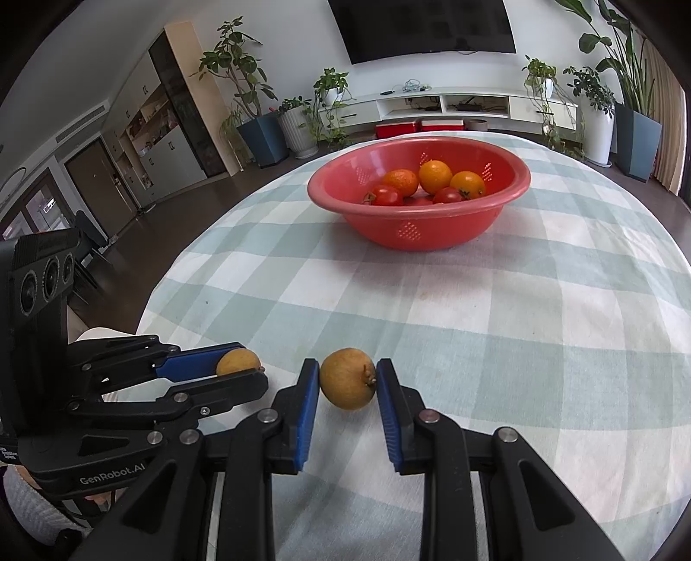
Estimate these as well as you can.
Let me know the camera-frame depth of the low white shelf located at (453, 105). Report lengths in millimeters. 1526 mm
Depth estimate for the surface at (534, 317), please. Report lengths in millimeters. 139 mm
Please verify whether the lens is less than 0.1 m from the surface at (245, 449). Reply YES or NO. YES
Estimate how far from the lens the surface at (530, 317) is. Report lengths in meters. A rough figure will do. 0.14 m
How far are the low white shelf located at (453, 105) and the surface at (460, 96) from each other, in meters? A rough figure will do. 0.11 m
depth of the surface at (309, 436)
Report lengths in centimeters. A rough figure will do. 8 cm
